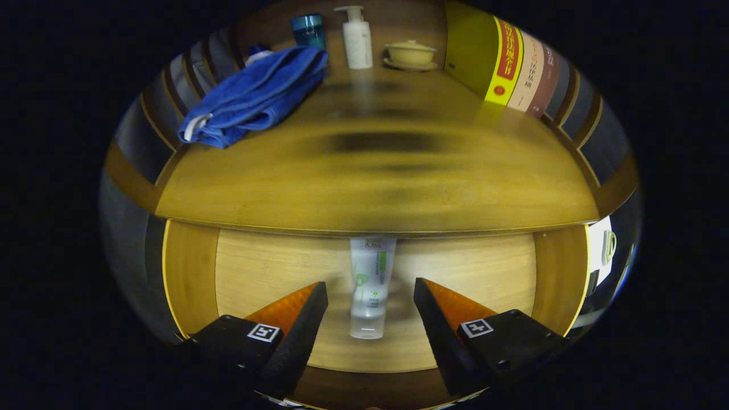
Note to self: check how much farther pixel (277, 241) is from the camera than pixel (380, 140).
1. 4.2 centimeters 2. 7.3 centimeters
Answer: 2. 7.3 centimeters
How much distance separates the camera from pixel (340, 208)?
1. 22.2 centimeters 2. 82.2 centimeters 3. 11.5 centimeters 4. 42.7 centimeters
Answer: 3. 11.5 centimeters
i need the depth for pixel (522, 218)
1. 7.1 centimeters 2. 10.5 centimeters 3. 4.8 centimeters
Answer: 2. 10.5 centimeters
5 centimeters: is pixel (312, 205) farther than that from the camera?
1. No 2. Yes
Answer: 2. Yes
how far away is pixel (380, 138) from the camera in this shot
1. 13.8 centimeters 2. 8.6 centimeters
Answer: 1. 13.8 centimeters
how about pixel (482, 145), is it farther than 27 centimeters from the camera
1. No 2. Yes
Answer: 1. No
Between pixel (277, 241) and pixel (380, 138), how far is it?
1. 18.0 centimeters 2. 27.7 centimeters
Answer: 1. 18.0 centimeters
